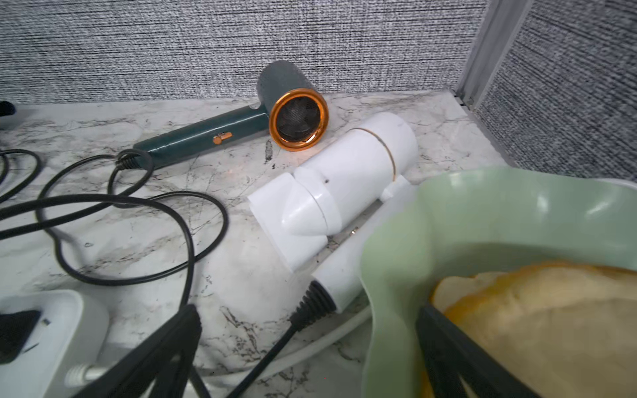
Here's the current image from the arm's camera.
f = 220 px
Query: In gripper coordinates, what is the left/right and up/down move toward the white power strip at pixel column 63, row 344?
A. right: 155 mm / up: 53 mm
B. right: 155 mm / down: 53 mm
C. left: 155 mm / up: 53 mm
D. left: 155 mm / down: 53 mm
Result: D
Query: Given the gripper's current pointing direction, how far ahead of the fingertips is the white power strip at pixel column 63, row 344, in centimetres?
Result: 2.1 cm
